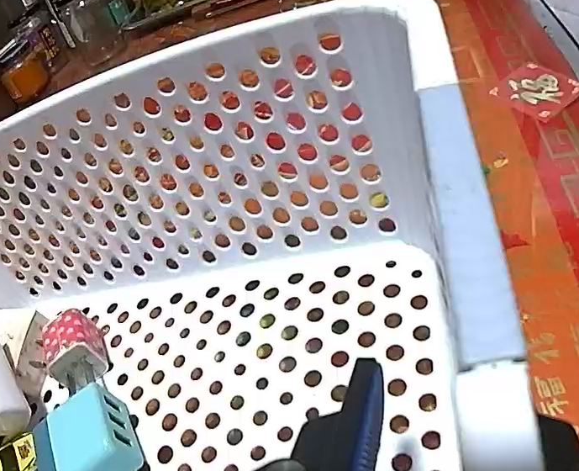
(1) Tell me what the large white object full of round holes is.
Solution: It is a plastic basket.
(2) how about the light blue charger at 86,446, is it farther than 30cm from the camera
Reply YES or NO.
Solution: NO
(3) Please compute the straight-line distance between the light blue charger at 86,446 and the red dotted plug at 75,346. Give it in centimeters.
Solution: 6.3cm
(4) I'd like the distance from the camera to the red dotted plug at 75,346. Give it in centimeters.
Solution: 23.5cm
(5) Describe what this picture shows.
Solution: A white plastic basket with round holes holds a few small items at its left side, including a light blue block-shaped one with slots, and sits on a red and orange surface with gold Chinese characters, with glass jars behind it.
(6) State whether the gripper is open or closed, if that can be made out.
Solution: It can't be made out for certain, as only a dark part of what seems to be the gripper shows at the bottom edge.
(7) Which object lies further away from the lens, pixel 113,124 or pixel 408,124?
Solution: Pixel 113,124
